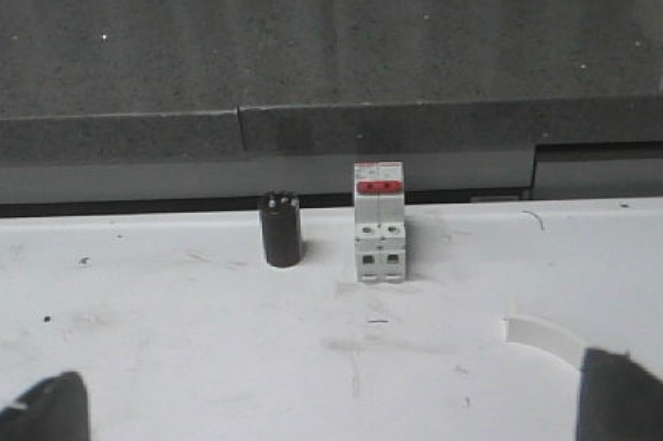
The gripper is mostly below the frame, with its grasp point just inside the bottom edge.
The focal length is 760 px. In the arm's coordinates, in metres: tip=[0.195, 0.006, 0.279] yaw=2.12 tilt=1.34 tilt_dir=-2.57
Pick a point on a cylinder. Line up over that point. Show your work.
Cylinder: pixel (281, 228)
Spot straight below the gripper: below the picture
Error right in the picture ≈ -0.057 m
Error up in the picture ≈ 0.371 m
Picture right, in the arm's axes = (cos(yaw), sin(yaw)) = (cos(2.12), sin(2.12)) = (-0.522, 0.853)
Picture up, in the arm's axes = (-sin(yaw), cos(yaw)) = (-0.853, -0.522)
Move = error right · picture right + error up · picture up = -0.057 · (-0.522, 0.853) + 0.371 · (-0.853, -0.522) = (-0.287, -0.242) m
Goal = tip + move = (0.195, 0.006) + (-0.287, -0.242) = (-0.092, -0.236) m
Distance to move = √((-0.287)² + (-0.242)²) = 0.375 m
Already lined up (within 0.02 m)? 0.375 ≥ 0.02, so no
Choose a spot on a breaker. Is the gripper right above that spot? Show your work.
Breaker: pixel (378, 222)
Spot straight below the gripper: below the picture
Error right in the picture ≈ 0.013 m
Error up in the picture ≈ 0.358 m
Picture right, in the arm's axes = (cos(yaw), sin(yaw)) = (cos(2.12), sin(2.12)) = (-0.522, 0.853)
Picture up, in the arm's axes = (-sin(yaw), cos(yaw)) = (-0.853, -0.522)
Move = error right · picture right + error up · picture up = 0.013 · (-0.522, 0.853) + 0.358 · (-0.853, -0.522) = (-0.312, -0.176) m
Goal = tip + move = (0.195, 0.006) + (-0.312, -0.176) = (-0.117, -0.170) m
Distance to move = √((-0.312)² + (-0.176)²) = 0.358 m
Lined up (within 0.02 m)? 0.358 ≥ 0.02, so no
